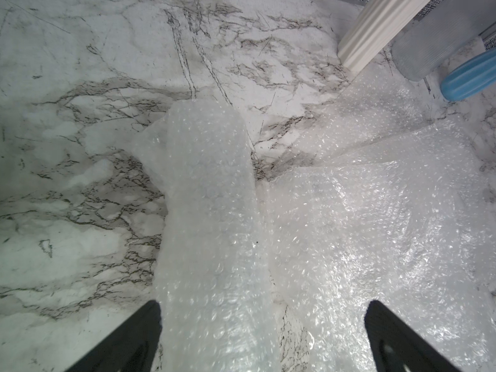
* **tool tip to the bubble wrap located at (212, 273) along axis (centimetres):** 4.6
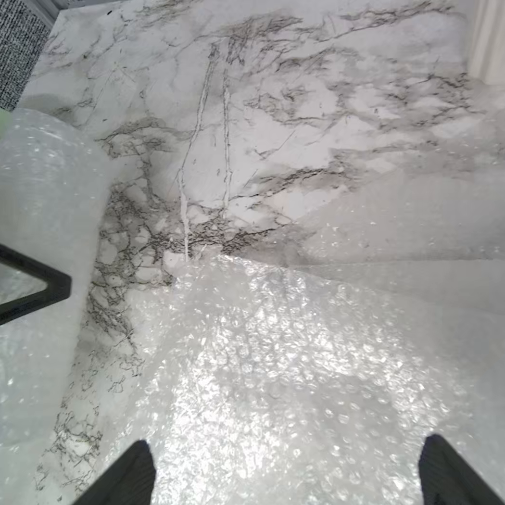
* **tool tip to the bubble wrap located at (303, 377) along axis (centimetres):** 12.9
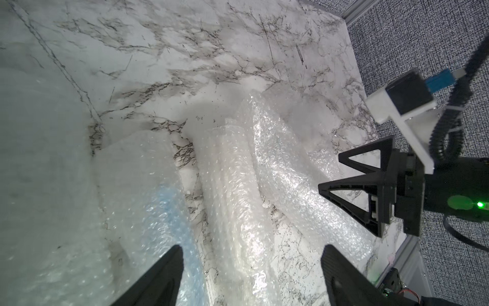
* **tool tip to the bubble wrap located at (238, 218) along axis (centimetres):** 7.8
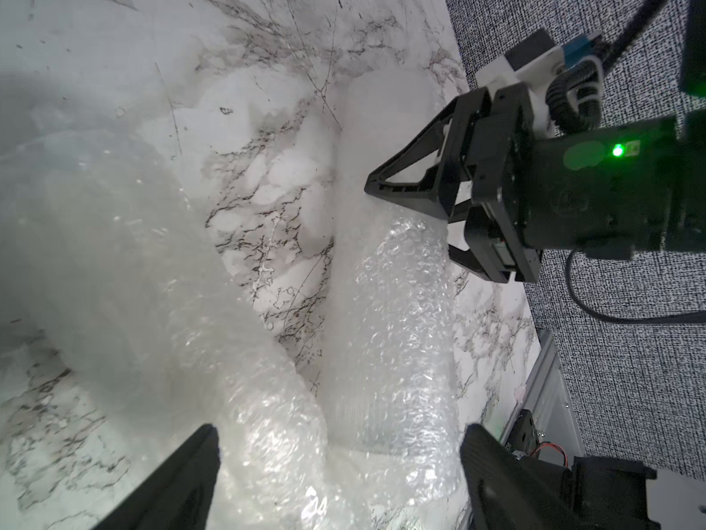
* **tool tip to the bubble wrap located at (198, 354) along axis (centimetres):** 2.6
